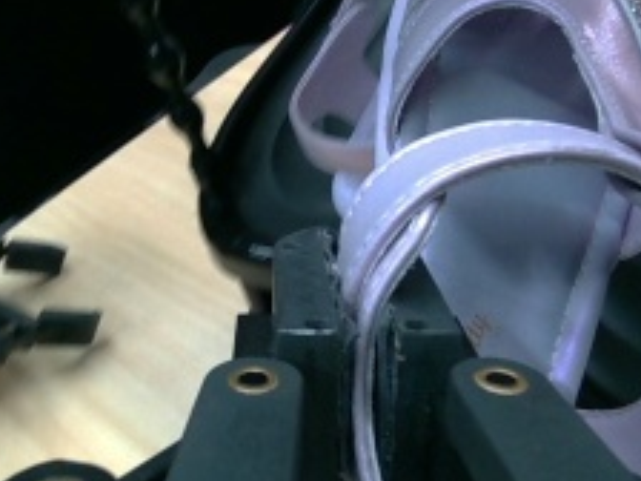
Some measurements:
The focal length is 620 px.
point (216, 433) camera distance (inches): 2.4
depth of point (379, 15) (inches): 9.5
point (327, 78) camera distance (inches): 9.4
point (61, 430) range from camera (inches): 13.7
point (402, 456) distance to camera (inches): 3.2
